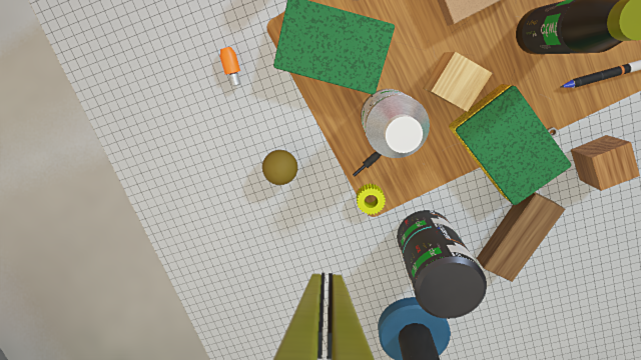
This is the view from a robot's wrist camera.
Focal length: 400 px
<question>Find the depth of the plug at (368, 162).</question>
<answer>around 44.6 centimeters</answer>
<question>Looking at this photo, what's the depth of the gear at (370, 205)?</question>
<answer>around 45.9 centimeters</answer>
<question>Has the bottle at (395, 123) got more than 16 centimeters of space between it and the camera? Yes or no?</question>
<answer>yes</answer>
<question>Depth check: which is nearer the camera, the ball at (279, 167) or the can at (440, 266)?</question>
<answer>the can</answer>
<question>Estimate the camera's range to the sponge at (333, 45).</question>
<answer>around 38.8 centimeters</answer>
